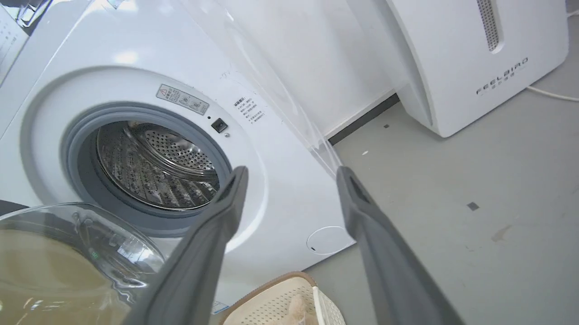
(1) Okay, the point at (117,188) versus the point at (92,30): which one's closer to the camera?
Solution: The point at (92,30)
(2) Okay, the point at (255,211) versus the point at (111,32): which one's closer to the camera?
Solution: The point at (111,32)
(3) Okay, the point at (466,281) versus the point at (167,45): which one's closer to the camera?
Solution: The point at (167,45)
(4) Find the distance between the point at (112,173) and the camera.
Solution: 0.547 m
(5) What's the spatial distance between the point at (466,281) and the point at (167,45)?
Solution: 0.667 m
